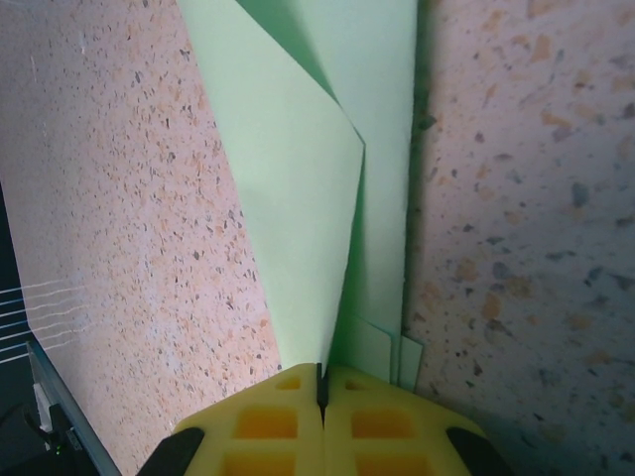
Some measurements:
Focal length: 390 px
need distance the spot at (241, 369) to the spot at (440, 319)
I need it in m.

Straight line: 0.080 meters.

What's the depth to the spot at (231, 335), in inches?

It's about 5.1 inches away.

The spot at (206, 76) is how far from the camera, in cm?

11.1 centimeters or so.

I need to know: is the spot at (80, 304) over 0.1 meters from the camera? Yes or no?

Yes

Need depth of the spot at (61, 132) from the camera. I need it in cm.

Looks like 24.9 centimeters.

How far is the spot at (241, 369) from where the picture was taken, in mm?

129 millimeters, roughly.

